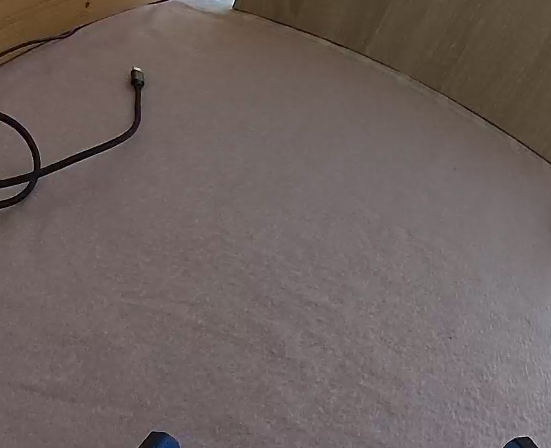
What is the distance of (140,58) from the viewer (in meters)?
0.301

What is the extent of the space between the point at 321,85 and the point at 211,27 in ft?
0.478

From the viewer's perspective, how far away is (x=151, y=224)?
0.181 metres

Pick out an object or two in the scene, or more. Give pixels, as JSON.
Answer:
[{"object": "black cable", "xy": [37, 158]}]

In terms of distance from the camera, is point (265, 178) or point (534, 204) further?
point (534, 204)

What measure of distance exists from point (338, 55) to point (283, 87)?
0.133 meters

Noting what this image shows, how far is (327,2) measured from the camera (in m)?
0.418

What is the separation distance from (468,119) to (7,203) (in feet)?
1.351

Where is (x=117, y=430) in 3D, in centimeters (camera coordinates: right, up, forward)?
(-5.6, -6.4, 11.5)

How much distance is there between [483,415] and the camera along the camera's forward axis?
148 millimetres

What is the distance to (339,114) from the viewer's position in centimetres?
30.2

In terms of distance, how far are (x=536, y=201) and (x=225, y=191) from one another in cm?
27.6

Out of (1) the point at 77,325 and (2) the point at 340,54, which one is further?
(2) the point at 340,54

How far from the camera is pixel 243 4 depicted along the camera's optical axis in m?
0.448

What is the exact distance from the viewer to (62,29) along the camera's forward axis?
315 mm

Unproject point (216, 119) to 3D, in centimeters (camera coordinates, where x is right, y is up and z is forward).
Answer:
(-3.9, 6.8, 25.5)

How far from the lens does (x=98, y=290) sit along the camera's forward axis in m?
0.152

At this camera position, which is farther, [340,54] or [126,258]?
[340,54]
